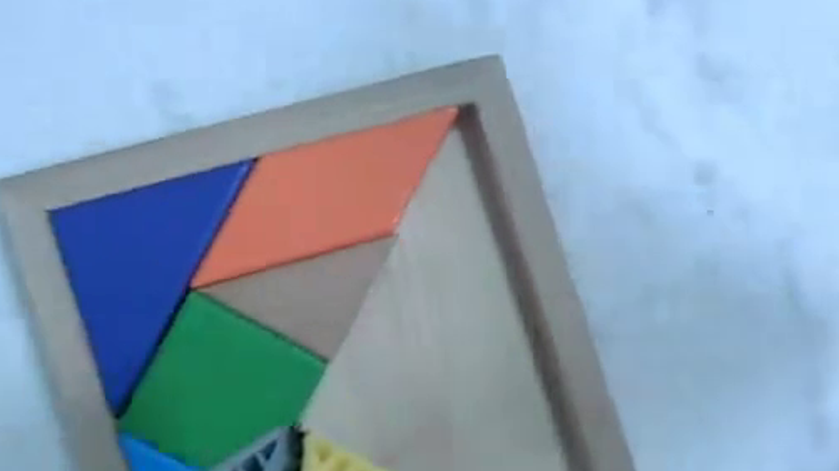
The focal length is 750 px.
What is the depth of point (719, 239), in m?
0.19
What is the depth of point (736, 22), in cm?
19.2
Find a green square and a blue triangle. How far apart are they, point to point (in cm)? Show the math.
Green square: at (224, 391), depth ~ 17.2 cm
Blue triangle: at (132, 259), depth ~ 17.1 cm
Offset in the image plane ~ 3.6 cm
Depth offset = 17.2 - 17.1 = 0.1 cm
Straight-line distance = sqrt(offset in the image plane**2 + depth offset**2) = sqrt(3.6**2 + 0.1**2) = 3.6 cm
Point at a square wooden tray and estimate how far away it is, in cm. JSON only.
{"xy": [549, 306], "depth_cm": 18.4}
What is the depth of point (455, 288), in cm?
18.4
